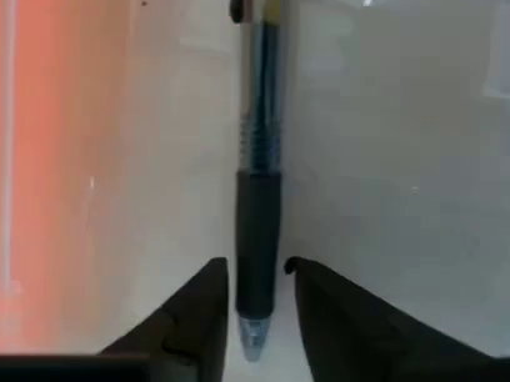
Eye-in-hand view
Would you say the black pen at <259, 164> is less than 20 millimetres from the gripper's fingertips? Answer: Nope.
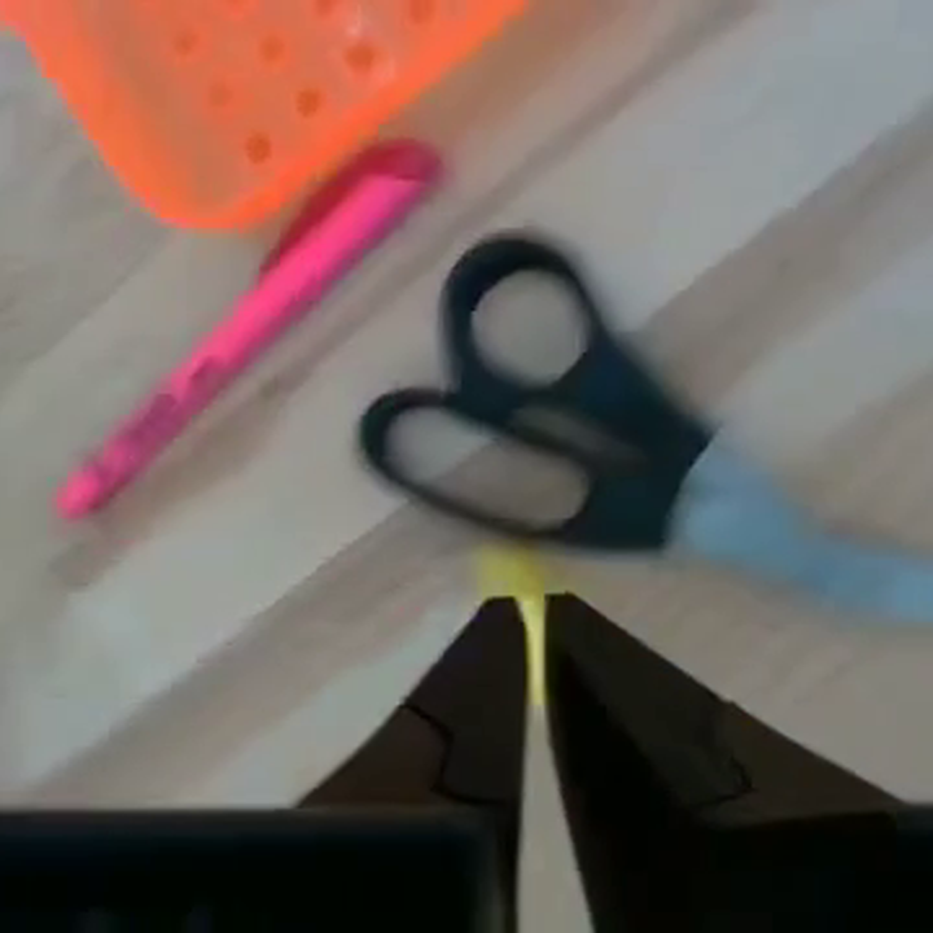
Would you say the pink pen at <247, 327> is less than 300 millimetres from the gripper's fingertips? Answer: Yep.
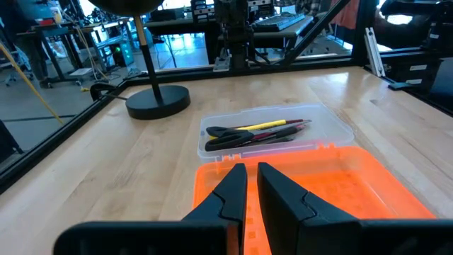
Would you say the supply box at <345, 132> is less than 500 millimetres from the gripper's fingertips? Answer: Yep.
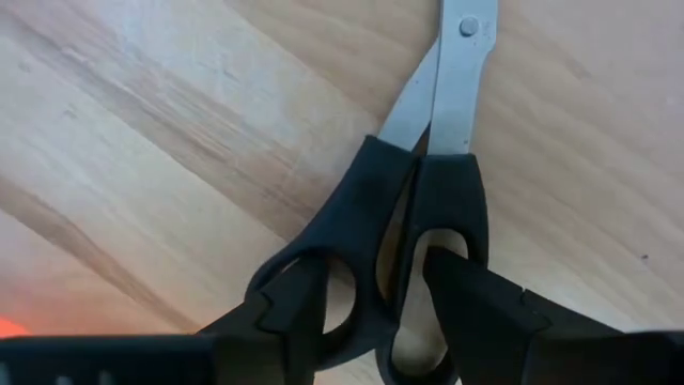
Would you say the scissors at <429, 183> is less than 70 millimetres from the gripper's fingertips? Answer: Yep.
